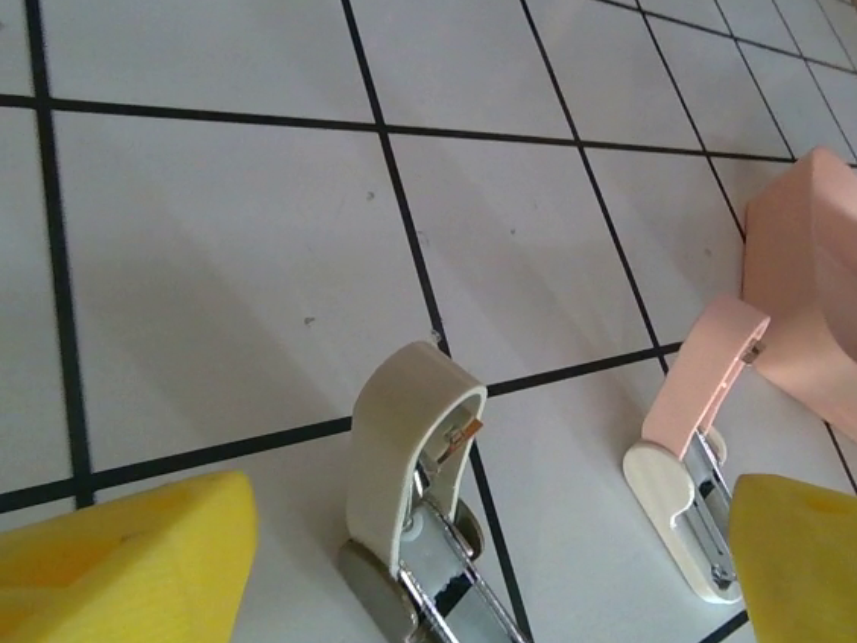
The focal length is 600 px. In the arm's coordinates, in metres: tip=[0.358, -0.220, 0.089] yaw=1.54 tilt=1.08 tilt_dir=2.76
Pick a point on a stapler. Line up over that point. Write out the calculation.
Stapler: pixel (673, 476)
Going straight down, the gripper lands at: (376, 533)
Error right in the image ≈ 0.106 m
Error up in the image ≈ 0.025 m
Image right, in the arm's axes = (cos(yaw), sin(yaw)) = (cos(1.54), sin(1.54)) = (0.031, 1.000)
Image up, in the arm's axes = (-sin(yaw), cos(yaw)) = (-1.000, 0.031)
Move = error right × image right + error up × image up = 0.106 × (0.031, 1.000) + 0.025 × (-1.000, 0.031) = (-0.022, 0.107) m
Target = tip + move = (0.358, -0.220) + (-0.022, 0.107) = (0.336, -0.113) m
Distance to move = √((-0.022)² + 0.107²) = 0.109 m
Already lined up (within 0.02 m)? 0.109 ≥ 0.02, so no
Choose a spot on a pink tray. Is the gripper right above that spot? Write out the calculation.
Pink tray: pixel (836, 265)
Going straight down, the gripper lands at: (376, 533)
Error right in the image ≈ 0.290 m
Error up in the image ≈ 0.171 m
Image right, in the arm's axes = (cos(yaw), sin(yaw)) = (cos(1.54), sin(1.54)) = (0.031, 1.000)
Image up, in the arm's axes = (-sin(yaw), cos(yaw)) = (-1.000, 0.031)
Move = error right × image right + error up × image up = 0.290 × (0.031, 1.000) + 0.171 × (-1.000, 0.031) = (-0.162, 0.295) m
Target = tip + move = (0.358, -0.220) + (-0.162, 0.295) = (0.196, 0.075) m
Distance to move = √((-0.162)² + 0.295²) = 0.337 m
Lined up (within 0.02 m)? 0.337 ≥ 0.02, so no
